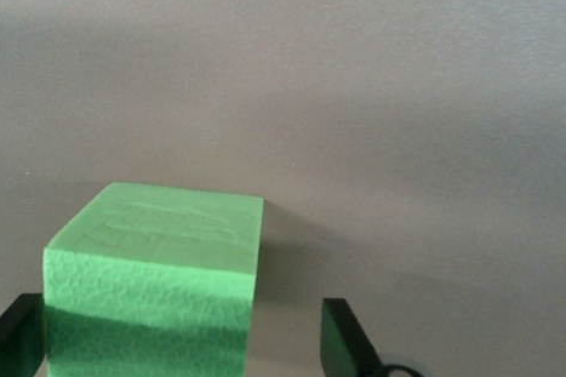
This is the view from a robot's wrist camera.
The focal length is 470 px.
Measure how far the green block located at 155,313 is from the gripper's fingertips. 37 mm
